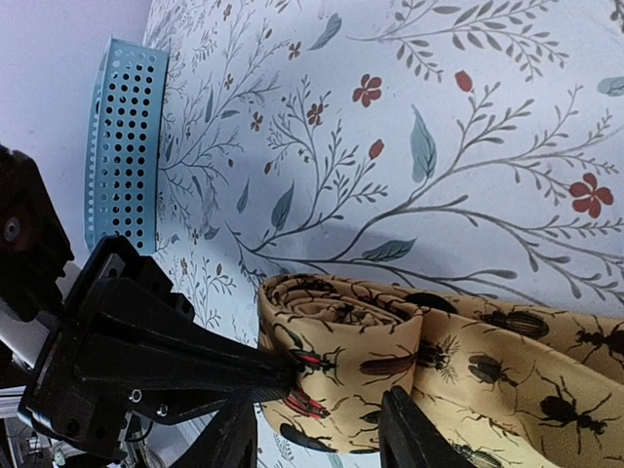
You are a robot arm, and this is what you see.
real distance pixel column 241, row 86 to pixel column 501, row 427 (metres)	0.254
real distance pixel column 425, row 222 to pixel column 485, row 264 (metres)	0.029
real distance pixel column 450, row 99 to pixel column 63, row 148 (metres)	0.681
